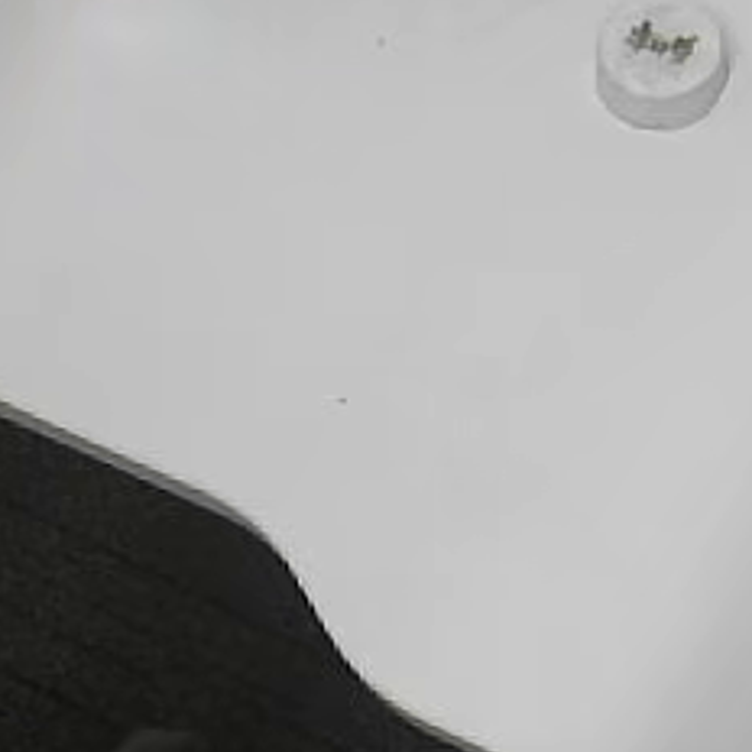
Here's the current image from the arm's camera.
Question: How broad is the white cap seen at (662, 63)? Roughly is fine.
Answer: 0.03 meters

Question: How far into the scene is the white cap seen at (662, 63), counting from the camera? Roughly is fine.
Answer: 0.36 meters

